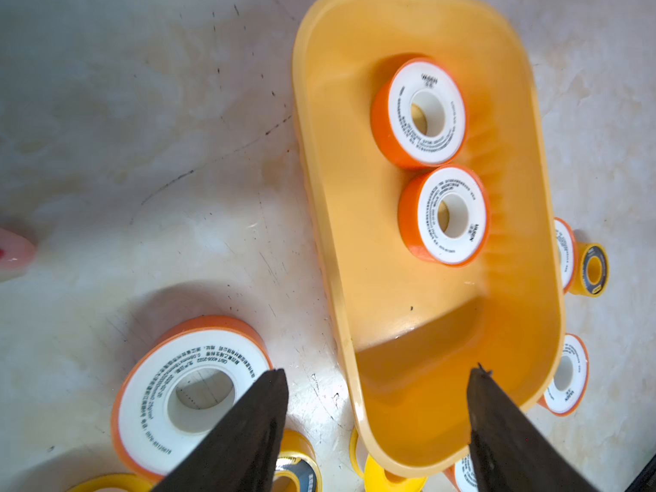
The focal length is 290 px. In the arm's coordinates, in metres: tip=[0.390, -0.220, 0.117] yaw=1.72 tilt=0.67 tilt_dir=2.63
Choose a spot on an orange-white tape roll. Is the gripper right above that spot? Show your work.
Orange-white tape roll: at (460, 230)
Going straight down, the gripper lands at: (301, 315)
Error right in the picture ≈ 0.114 m
Error up in the picture ≈ 0.053 m
Picture right, in the arm's axes = (cos(yaw), sin(yaw)) = (cos(1.72), sin(1.72)) = (-0.149, 0.989)
Picture up, in the arm's axes = (-sin(yaw), cos(yaw)) = (-0.989, -0.149)
Move = error right × picture right + error up × picture up = 0.114 × (-0.149, 0.989) + 0.053 × (-0.989, -0.149) = (-0.069, 0.105) m
Target = tip + move = (0.390, -0.220) + (-0.069, 0.105) = (0.321, -0.115) m
Distance to move = √((-0.069)² + 0.105²) = 0.126 m
Lined up (within 0.02 m)? 0.126 ≥ 0.02, so no
